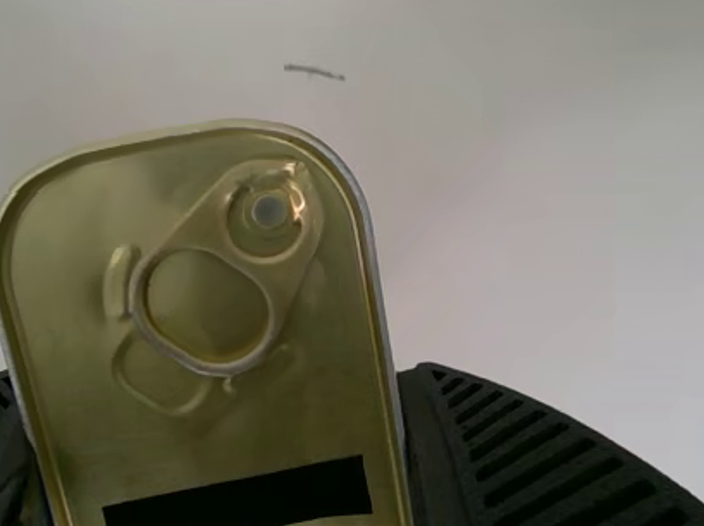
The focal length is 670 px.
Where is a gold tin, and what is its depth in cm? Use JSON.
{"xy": [216, 451], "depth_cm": 10.3}
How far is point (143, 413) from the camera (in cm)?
10.1
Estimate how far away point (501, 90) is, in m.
0.251
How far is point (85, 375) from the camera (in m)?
0.100
